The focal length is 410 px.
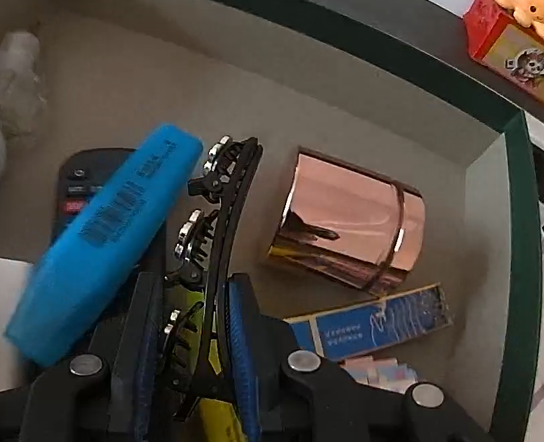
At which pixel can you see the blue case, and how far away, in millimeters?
(112,241), 122 millimeters

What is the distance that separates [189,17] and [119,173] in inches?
4.03

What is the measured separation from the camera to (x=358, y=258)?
0.450ft

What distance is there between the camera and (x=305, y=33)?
0.183 m

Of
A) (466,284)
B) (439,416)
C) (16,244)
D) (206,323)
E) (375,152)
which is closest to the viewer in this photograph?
(439,416)

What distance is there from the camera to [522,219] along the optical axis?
157 mm

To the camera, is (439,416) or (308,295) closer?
(439,416)

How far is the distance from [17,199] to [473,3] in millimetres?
1155

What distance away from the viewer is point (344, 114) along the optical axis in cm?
21.5

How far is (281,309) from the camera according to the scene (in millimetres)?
158

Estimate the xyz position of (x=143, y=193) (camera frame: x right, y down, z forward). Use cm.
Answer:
(-4.4, -0.9, 13.5)

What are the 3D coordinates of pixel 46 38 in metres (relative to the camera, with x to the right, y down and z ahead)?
(-0.121, -0.100, 0.186)

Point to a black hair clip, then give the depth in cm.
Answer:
(222, 207), 12.9 cm

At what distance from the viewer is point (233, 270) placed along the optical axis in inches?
6.31

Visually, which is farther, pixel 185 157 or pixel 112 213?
pixel 185 157

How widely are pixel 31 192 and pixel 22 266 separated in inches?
1.79

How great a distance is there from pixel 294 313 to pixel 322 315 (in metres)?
0.016

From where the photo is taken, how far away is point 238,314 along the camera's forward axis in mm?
98

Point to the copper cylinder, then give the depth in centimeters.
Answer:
(353, 234), 13.5 centimeters

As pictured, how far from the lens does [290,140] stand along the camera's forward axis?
0.198m
